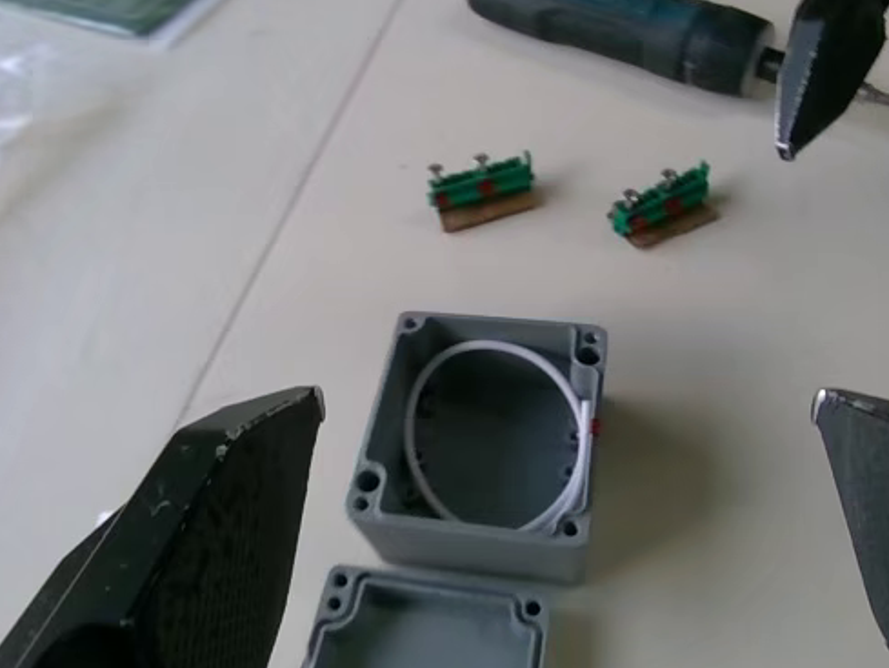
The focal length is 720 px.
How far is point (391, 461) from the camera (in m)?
0.22
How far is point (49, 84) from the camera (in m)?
0.40
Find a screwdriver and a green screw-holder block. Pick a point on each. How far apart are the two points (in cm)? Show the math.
Screwdriver: pixel (699, 42), depth: about 33.1 cm
Green screw-holder block: pixel (682, 192), depth: about 30.2 cm
Gap in the image plane: about 7.8 cm
Depth gap = 33.1 - 30.2 = 2.9 cm
Straight-line distance = sqrt(gap in the image plane^2 + depth gap^2) = sqrt(7.8^2 + 2.9^2) = 8.3 cm
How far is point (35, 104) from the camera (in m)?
0.39
